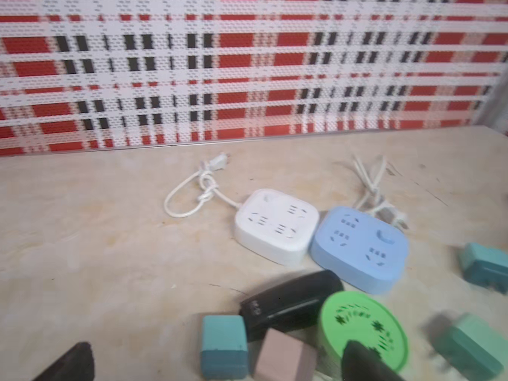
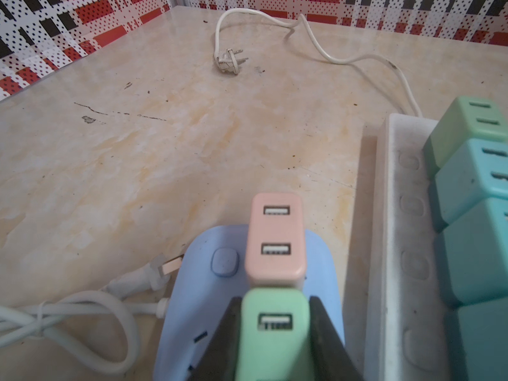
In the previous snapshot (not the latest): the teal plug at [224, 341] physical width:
0.041 metres
